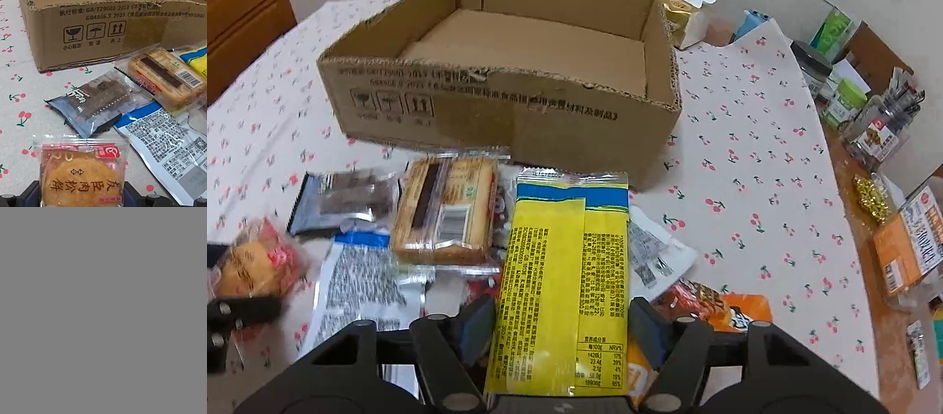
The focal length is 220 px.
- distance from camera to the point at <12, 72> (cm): 23.5
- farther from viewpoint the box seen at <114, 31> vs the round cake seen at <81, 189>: box
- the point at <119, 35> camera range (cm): 24.0
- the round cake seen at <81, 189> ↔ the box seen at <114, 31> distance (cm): 16.7
